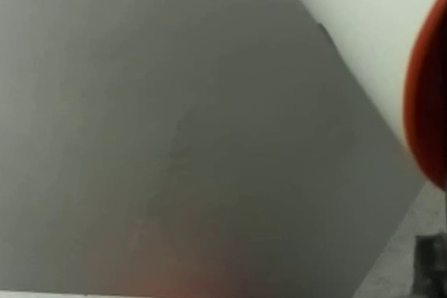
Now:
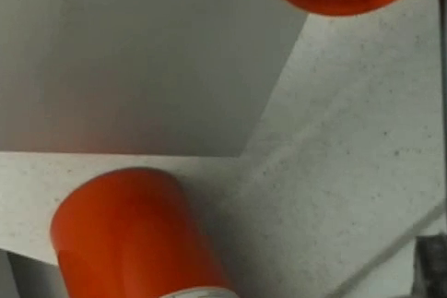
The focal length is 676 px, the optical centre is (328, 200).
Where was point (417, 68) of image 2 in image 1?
out of view
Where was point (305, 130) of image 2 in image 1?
hidden
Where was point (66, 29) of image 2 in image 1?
[171, 173]
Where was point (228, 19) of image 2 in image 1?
[348, 164]
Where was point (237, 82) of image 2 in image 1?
[350, 228]
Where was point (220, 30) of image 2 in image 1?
[338, 175]
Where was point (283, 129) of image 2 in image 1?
[396, 277]
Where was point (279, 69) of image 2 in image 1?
[399, 216]
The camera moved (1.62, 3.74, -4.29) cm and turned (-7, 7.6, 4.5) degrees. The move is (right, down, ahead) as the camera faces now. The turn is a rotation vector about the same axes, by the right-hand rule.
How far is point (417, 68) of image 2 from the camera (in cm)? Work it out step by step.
In image 1: out of view, so can't triangulate
Depth by eye: about 38.9 cm
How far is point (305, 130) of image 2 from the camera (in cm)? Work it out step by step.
In image 1: hidden, so can't triangulate
Depth by eye: about 40.0 cm
